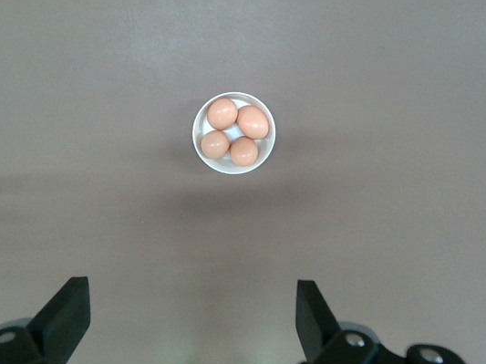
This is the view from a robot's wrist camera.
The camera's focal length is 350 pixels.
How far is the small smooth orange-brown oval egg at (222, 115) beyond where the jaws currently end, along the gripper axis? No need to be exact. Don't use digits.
Thirty-five centimetres
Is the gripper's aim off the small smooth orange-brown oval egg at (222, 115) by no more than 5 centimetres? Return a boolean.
False
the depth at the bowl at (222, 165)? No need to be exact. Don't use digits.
Fifty-two centimetres
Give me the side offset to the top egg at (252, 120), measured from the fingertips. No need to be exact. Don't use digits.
Six centimetres to the right
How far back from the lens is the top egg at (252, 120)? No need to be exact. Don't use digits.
Fifty centimetres
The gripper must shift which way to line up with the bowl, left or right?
Right
